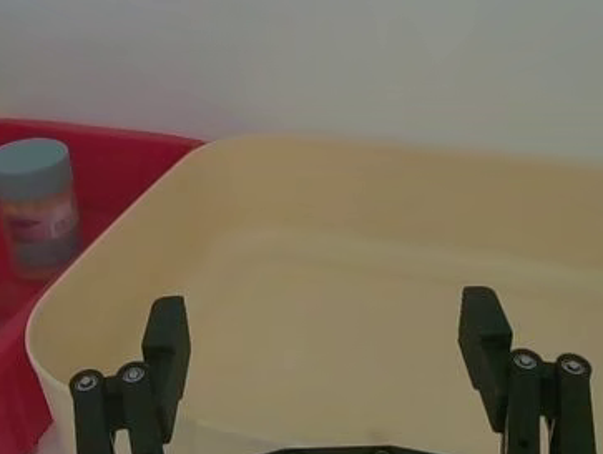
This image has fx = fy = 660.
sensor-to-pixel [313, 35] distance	41 centimeters.
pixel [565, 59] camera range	37 centimeters.
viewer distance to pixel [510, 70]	38 centimeters.
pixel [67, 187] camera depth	40 centimeters.
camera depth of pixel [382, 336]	38 centimeters.
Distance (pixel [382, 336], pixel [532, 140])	15 centimeters.
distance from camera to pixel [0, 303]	40 centimeters.
